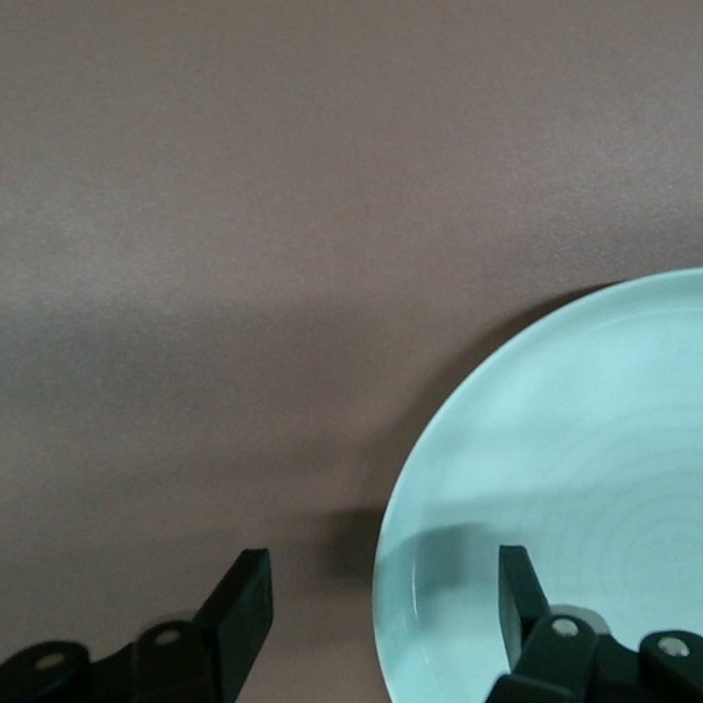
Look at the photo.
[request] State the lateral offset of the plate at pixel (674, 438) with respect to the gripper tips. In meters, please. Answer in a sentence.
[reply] For the fingers to line up with the plate at pixel (674, 438), the hand should shift 0.086 meters right.
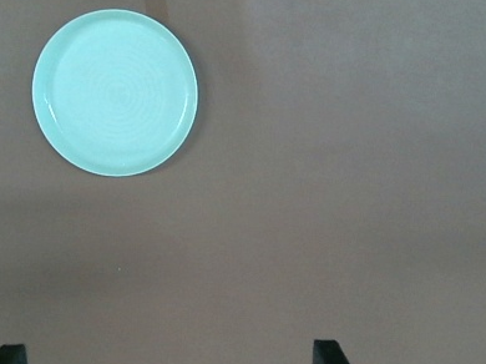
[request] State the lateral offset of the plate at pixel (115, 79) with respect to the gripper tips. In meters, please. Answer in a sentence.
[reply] For the fingers to line up with the plate at pixel (115, 79), the hand should shift 0.091 meters left.
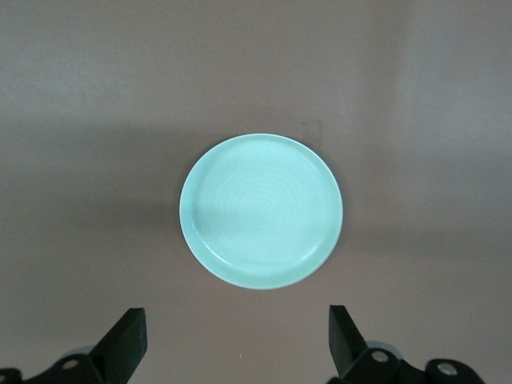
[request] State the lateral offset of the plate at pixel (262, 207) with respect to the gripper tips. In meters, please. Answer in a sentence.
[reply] For the fingers to line up with the plate at pixel (262, 207), the hand should shift 0.014 meters right.
